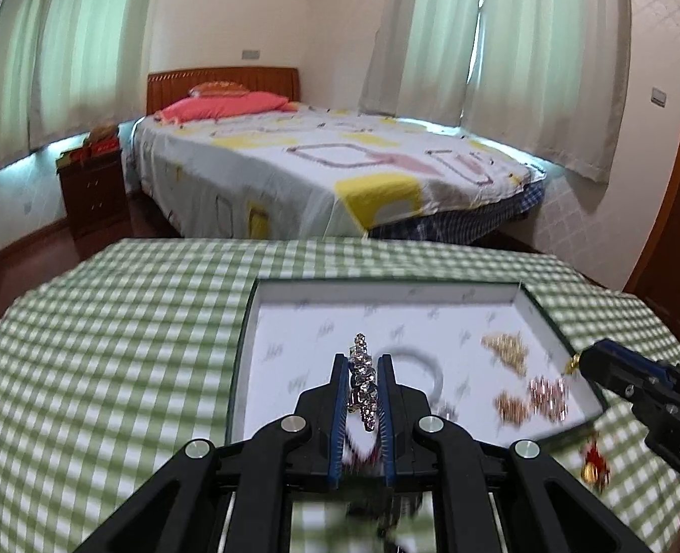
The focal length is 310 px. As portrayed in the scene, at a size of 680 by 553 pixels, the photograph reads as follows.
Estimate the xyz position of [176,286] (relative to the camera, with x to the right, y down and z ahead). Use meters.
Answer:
(-0.205, 0.011, 0.351)

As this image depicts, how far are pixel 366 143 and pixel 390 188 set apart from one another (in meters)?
0.43

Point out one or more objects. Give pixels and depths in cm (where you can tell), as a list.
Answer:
- bed [314,165]: 60.0 cm
- nightstand [95,190]
- green checked cloth [112,341]: 26.7 cm
- white tray [283,326]: 31.2 cm
- grey bangle [429,366]

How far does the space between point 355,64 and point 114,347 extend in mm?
2450

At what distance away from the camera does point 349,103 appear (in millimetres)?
2166

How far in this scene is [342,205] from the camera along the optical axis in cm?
49.0

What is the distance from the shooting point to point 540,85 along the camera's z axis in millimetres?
1105

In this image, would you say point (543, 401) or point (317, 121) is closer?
point (543, 401)

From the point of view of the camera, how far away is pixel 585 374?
0.406 feet

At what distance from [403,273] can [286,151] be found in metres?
0.46

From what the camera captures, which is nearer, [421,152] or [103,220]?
[421,152]

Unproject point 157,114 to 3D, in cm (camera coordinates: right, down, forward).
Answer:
(-123.4, -107.8, 160.0)

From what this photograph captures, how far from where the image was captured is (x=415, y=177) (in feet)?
2.02

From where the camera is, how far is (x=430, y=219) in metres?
0.67

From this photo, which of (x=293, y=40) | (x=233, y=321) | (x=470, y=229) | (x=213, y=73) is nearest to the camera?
(x=233, y=321)

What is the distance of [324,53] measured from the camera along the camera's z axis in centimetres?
214.4

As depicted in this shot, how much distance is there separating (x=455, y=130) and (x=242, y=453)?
6.409ft

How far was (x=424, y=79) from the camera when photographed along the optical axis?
5.154ft
